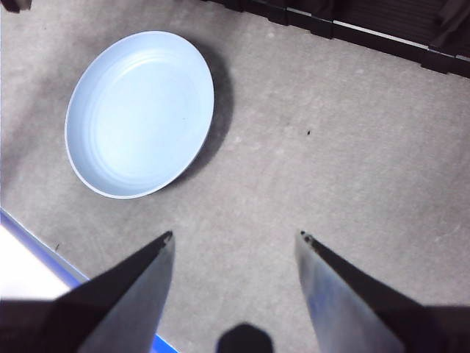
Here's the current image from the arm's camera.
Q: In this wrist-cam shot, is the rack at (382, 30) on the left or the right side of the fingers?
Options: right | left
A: right
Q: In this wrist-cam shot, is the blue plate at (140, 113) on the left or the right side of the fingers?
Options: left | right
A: left
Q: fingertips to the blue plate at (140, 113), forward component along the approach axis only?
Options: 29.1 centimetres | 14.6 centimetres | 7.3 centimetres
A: 29.1 centimetres
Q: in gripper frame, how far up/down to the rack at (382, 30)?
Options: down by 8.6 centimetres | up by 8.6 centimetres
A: up by 8.6 centimetres
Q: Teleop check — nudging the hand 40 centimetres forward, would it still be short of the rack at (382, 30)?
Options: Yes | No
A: No
